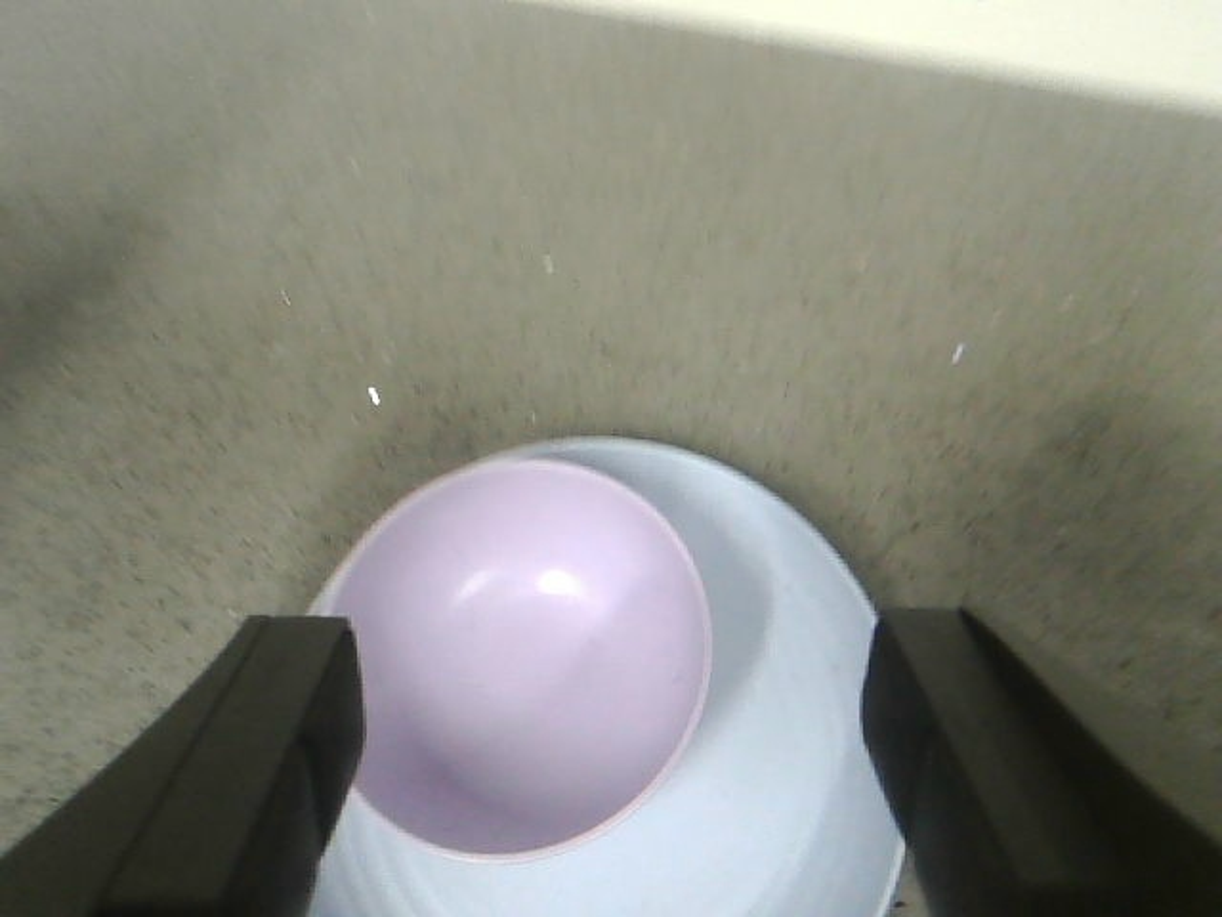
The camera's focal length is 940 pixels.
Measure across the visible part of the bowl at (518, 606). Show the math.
True span: about 13.1 cm
Edge pixels: (496, 460), (555, 851)
Span in pixels = sqrt((555 - 496)^2 + (851 - 460)^2) = 395 px
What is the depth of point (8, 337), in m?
0.471
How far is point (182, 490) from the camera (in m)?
0.418
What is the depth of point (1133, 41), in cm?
46.3
